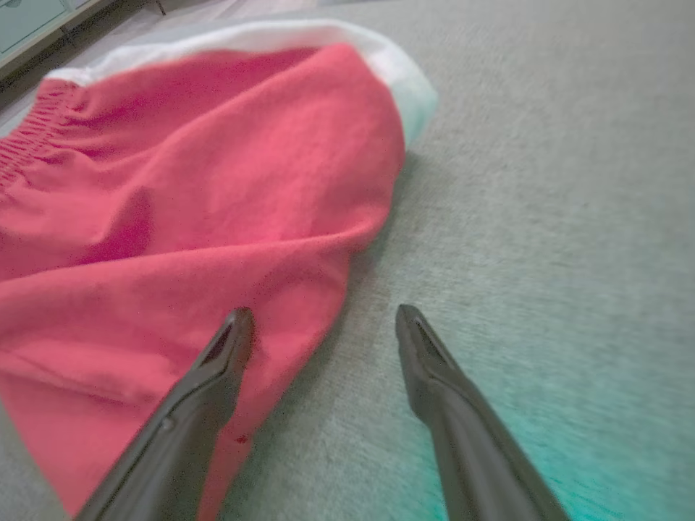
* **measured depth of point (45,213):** 0.104 metres
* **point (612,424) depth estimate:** 0.079 metres
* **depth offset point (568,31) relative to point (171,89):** 0.045 metres
